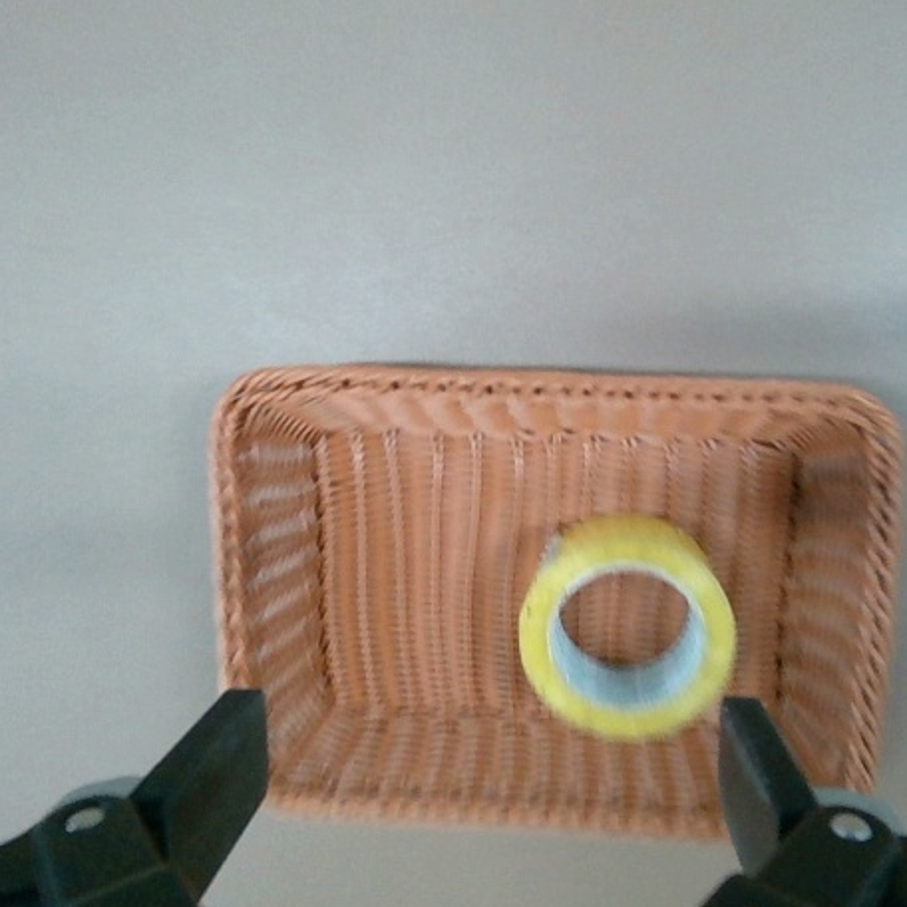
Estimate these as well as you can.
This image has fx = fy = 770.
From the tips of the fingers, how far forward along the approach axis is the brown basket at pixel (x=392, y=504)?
Around 28.2 cm forward.
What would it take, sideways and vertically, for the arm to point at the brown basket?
Approximately 7.7 cm left and 0.5 cm up.
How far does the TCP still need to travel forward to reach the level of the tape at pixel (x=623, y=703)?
That'd be 24.3 cm.
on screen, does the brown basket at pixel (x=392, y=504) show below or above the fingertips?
In the 2D image, the brown basket at pixel (x=392, y=504) is above the fingertips.
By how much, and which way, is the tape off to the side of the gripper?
5.3 cm right or so.
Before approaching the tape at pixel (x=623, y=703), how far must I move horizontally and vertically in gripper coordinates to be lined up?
The gripper should go 5.3 cm right and 9.7 cm down.
